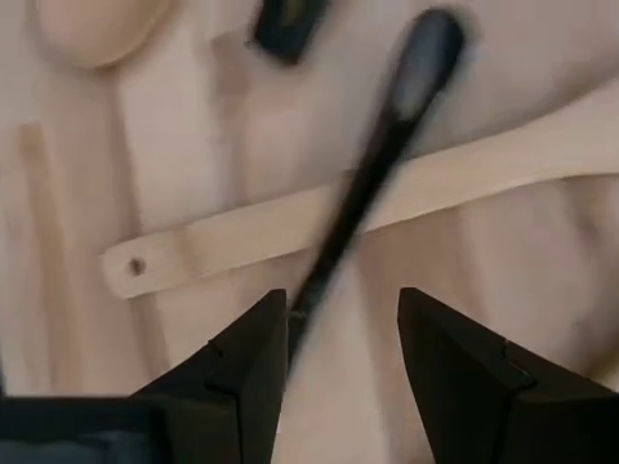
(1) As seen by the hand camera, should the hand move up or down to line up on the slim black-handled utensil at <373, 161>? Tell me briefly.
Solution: The gripper should go up.
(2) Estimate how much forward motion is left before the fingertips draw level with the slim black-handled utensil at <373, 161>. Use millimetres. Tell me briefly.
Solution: 56 mm along the approach axis.
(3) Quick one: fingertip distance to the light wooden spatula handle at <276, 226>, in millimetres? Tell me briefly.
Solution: My estimate: 63 mm.
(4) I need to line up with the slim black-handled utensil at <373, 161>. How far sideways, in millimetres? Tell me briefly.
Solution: 13 mm right or so.
